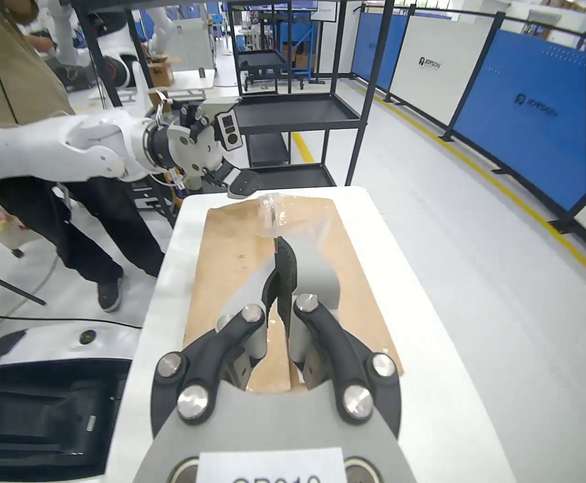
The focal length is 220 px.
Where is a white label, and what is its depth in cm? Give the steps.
Location: (300, 465)
Edges: (198, 465), (343, 465)
Size in pixels = 343 - 198 = 145 px
True size ≈ 3.5 cm
Depth = focal length * true size / size in pixels = 220 * 3.5 / 145 = 5.3 cm
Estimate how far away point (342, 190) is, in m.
0.714
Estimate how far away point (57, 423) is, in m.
0.502
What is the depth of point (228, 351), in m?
0.075
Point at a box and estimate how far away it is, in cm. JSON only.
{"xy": [161, 72], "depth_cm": 134.9}
